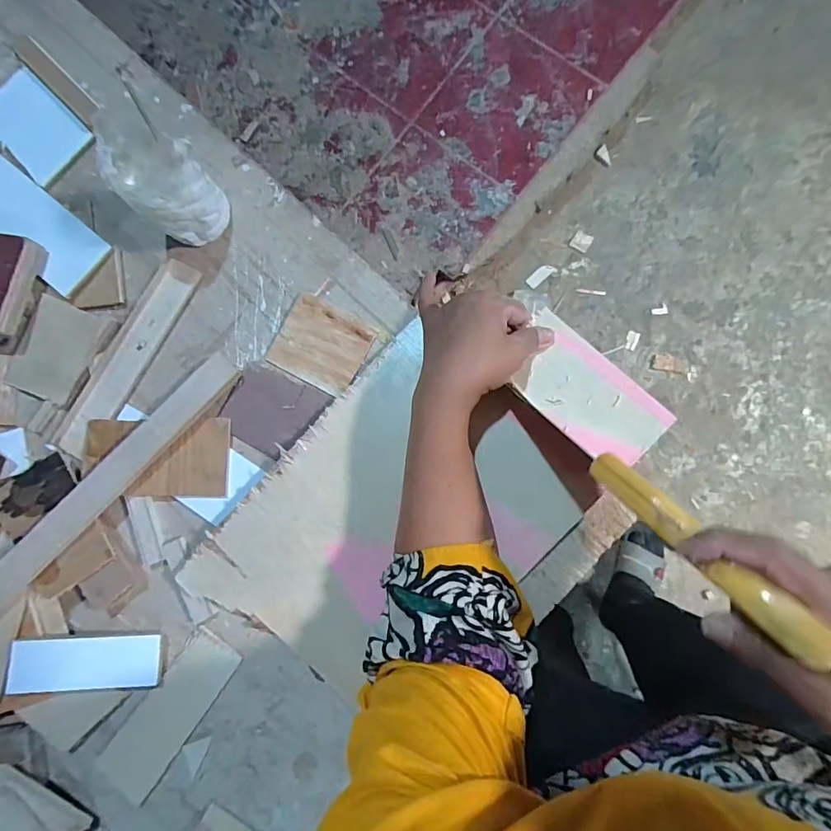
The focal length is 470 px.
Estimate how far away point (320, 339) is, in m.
0.429
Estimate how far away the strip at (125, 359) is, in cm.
44.4
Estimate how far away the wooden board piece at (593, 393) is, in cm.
39.5
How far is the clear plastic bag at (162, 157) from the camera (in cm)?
40.9
